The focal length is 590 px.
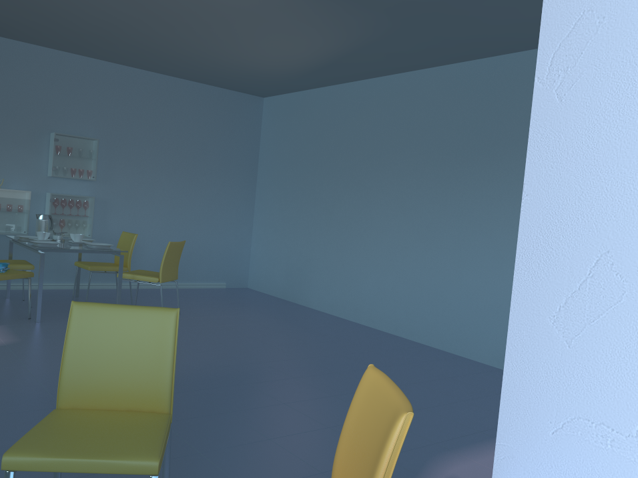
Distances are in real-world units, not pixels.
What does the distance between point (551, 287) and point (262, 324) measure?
15.8 ft

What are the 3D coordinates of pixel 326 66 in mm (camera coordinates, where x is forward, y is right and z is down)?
(5797, 68, -1690)

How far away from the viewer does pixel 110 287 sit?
263 inches

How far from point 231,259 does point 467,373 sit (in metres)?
4.06

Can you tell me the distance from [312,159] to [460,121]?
2.07 metres

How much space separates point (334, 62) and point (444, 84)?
106 centimetres

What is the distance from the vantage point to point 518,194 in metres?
4.54

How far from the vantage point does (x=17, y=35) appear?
18.6 ft

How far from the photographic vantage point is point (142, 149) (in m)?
6.78

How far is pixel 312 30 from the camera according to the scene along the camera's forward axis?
15.4ft

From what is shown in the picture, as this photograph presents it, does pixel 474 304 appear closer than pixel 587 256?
No

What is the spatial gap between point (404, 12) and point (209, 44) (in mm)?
2050

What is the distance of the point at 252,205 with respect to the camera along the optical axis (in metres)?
7.76

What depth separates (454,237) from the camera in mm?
4962

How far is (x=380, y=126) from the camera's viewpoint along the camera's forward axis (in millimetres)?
5886

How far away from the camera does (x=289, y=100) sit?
7.24 m

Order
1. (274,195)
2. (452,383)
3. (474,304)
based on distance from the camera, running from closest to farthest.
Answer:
(452,383), (474,304), (274,195)

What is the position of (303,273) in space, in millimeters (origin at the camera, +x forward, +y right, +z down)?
(6763, -172, 397)

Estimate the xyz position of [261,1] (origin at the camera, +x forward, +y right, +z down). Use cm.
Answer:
(416, -40, -166)

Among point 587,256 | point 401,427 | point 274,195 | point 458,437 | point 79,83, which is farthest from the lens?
point 274,195

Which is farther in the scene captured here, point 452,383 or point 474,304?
point 474,304

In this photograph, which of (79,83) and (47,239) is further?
(79,83)

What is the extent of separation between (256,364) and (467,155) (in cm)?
249
